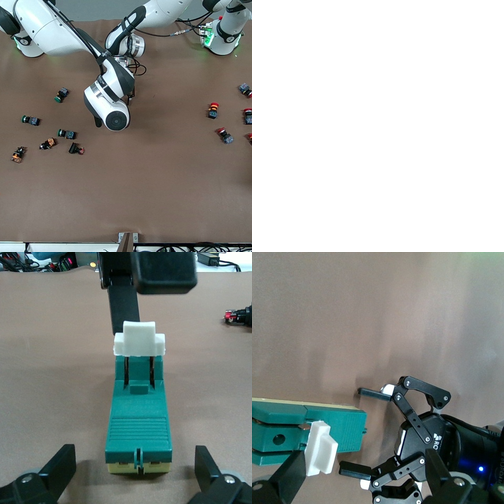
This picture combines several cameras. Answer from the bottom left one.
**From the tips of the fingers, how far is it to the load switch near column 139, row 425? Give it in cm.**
3.9cm

